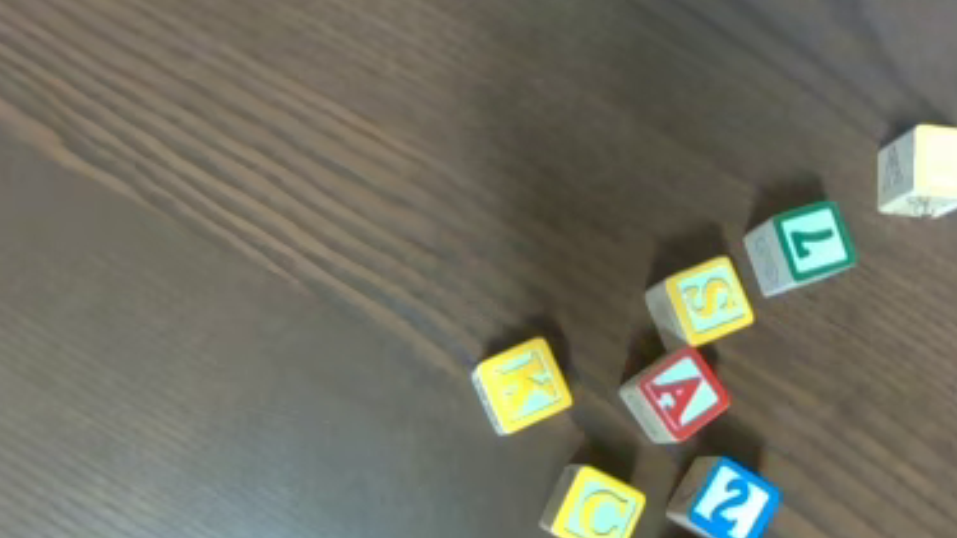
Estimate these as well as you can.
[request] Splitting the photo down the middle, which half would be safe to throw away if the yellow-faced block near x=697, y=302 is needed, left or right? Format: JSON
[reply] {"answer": "left"}
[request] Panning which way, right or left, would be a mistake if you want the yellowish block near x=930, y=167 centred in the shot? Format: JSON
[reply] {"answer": "left"}
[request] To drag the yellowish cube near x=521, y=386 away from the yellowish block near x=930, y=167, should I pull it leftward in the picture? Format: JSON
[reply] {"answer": "yes"}
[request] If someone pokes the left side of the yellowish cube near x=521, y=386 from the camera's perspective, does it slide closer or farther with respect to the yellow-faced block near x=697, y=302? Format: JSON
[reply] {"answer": "closer"}
